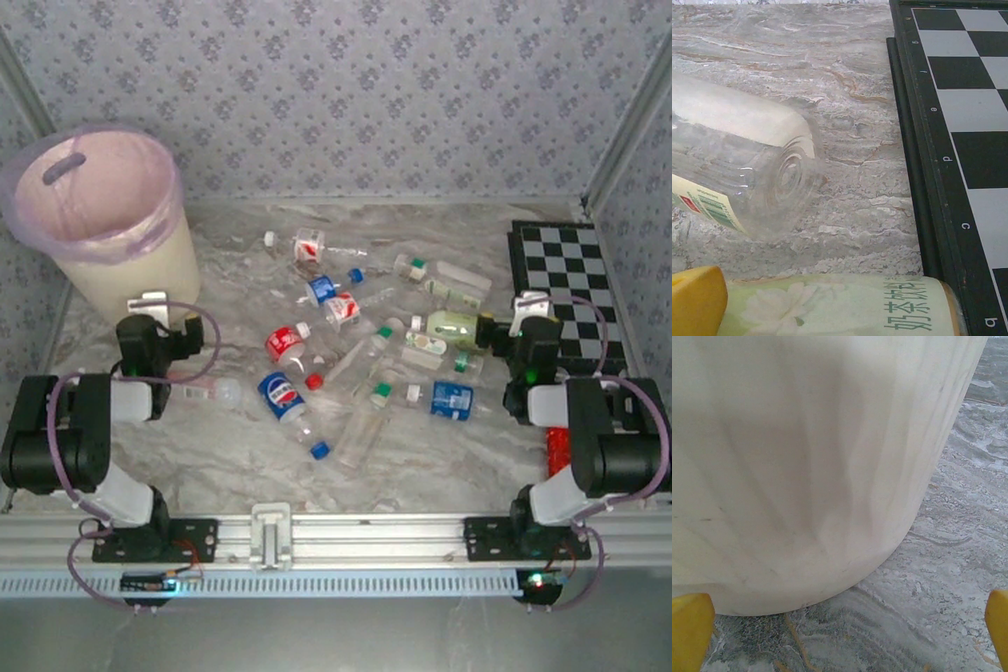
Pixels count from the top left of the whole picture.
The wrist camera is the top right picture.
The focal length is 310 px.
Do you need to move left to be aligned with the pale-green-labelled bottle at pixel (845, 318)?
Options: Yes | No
Yes
